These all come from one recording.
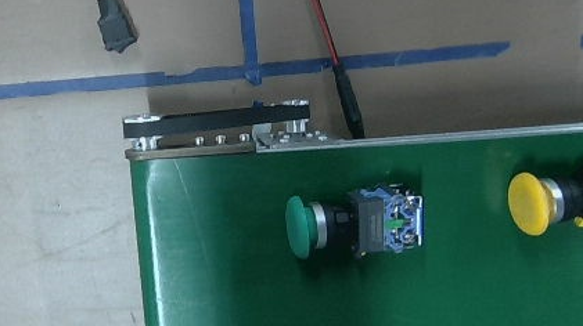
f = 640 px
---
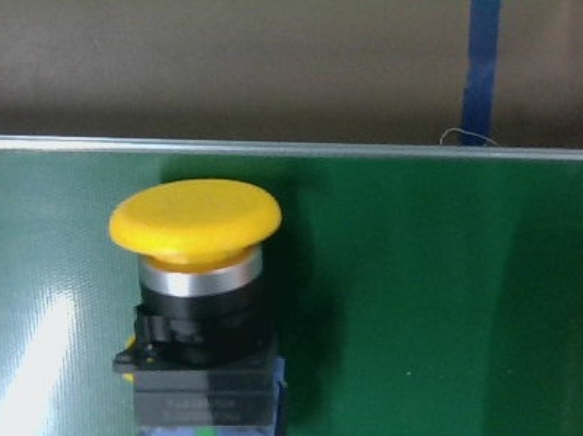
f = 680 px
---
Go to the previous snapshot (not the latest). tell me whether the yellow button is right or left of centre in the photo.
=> right
